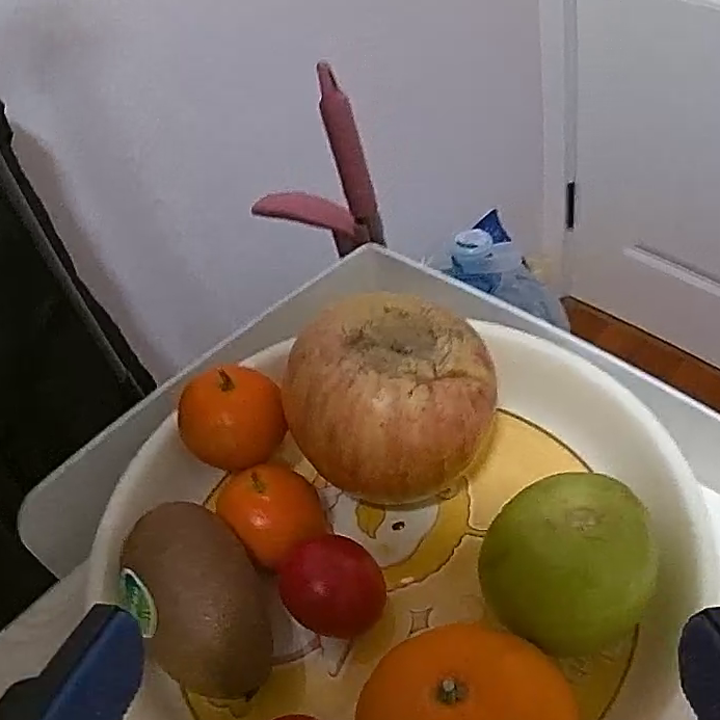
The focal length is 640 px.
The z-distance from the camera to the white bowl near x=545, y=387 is 9.1 inches.
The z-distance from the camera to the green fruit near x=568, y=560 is 6.2 inches.
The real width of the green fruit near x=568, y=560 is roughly 1.9 inches.
